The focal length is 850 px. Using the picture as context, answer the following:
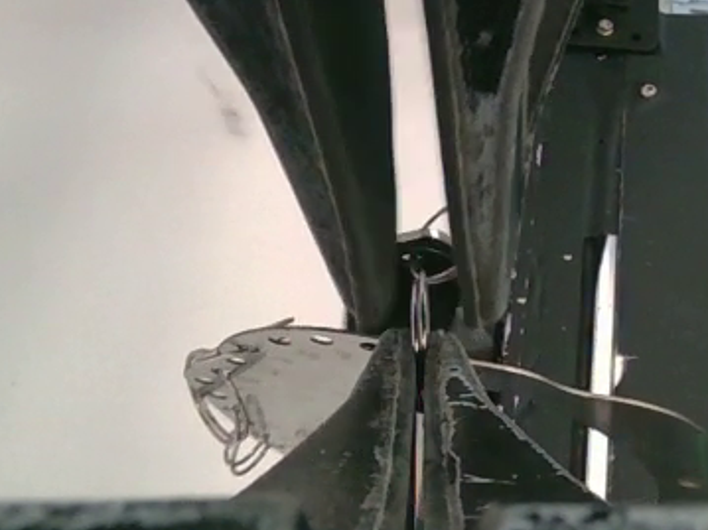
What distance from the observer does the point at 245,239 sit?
0.512 metres

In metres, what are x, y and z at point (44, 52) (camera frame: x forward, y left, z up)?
(0.595, 0.210, 0.146)

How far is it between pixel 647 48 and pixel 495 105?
19.30 inches

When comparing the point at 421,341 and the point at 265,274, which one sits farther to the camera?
the point at 265,274

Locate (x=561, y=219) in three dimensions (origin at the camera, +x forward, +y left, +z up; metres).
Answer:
(0.490, -0.122, 0.027)

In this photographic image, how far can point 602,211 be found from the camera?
1.603 ft

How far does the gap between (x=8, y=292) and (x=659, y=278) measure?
376 mm

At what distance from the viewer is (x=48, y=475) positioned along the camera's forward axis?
462mm

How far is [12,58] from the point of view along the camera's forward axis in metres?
0.595

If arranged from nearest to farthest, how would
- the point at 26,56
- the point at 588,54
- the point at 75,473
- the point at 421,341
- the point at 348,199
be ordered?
the point at 348,199 → the point at 421,341 → the point at 75,473 → the point at 588,54 → the point at 26,56

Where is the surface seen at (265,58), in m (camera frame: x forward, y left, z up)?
(0.091, 0.009, 0.022)

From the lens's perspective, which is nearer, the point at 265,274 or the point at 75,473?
the point at 75,473

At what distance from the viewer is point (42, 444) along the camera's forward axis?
470 mm

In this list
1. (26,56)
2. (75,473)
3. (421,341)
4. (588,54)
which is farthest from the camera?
(26,56)

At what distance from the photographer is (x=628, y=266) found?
0.471m

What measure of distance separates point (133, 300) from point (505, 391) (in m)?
0.220

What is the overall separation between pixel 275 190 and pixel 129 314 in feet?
0.368

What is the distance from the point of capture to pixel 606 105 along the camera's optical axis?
52.2cm

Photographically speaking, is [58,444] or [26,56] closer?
[58,444]

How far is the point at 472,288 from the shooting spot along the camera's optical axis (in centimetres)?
11.1

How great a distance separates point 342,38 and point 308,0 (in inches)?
0.40

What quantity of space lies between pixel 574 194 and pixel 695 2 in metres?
0.176

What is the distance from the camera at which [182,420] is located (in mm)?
467
